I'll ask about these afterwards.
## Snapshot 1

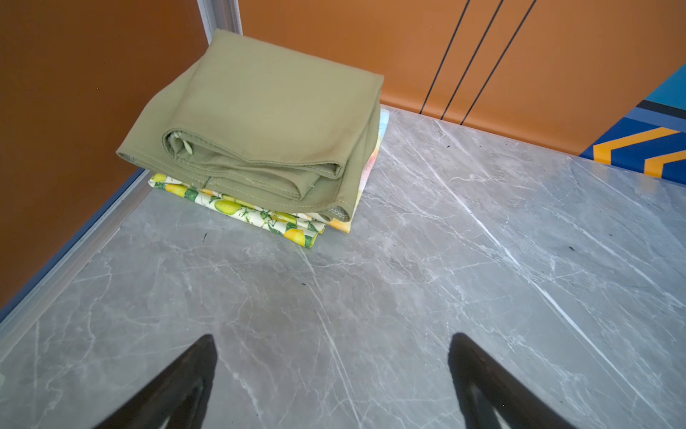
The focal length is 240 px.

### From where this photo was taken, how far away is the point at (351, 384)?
I'd say 17.8 cm.

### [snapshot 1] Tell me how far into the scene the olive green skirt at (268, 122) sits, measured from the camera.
Roughly 23.1 cm.

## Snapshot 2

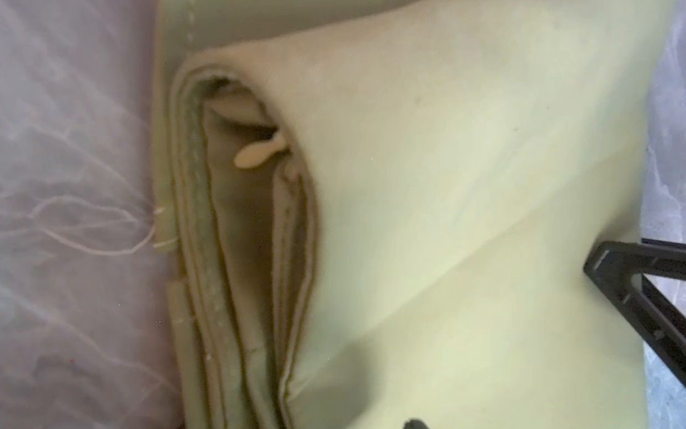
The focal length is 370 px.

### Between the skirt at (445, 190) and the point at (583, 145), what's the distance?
About 8.1 cm.

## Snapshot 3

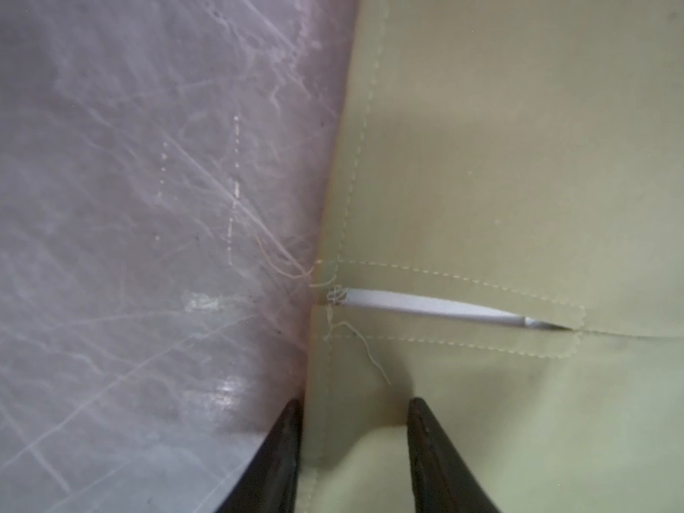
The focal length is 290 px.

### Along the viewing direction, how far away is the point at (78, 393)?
About 9.3 cm.

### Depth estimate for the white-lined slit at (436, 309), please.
Somewhere near 9.3 cm.

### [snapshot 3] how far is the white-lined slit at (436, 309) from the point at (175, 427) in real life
It comes to 9.2 cm.

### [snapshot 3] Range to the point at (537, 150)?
Somewhere near 7.9 cm.

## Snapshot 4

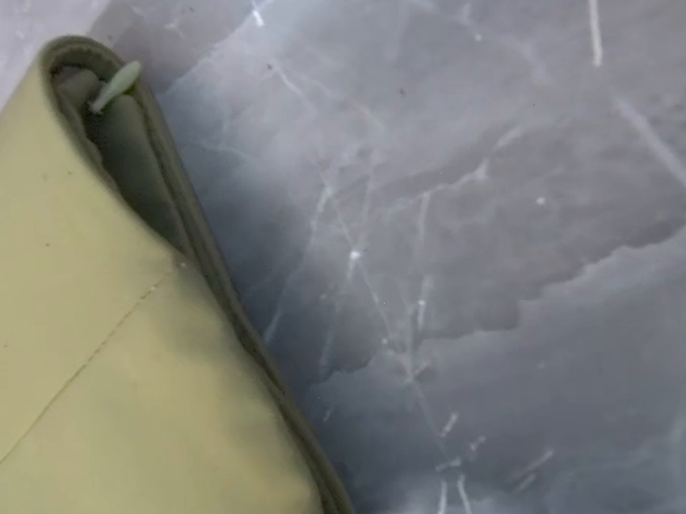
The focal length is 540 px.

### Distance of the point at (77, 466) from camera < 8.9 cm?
No.

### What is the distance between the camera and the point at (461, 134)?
The point at (461, 134) sits about 10.3 cm away.

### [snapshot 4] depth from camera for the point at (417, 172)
I'd say 10.8 cm.

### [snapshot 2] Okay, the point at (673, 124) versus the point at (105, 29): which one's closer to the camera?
The point at (105, 29), by the look of it.

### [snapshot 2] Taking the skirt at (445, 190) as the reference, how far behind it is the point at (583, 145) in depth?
Around 5.1 cm deeper.

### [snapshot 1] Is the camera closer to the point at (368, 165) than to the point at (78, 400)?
No.

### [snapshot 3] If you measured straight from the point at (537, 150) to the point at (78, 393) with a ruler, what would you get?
I'd say 15.3 cm.

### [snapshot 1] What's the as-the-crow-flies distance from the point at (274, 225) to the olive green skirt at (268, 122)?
roughly 9.3 cm

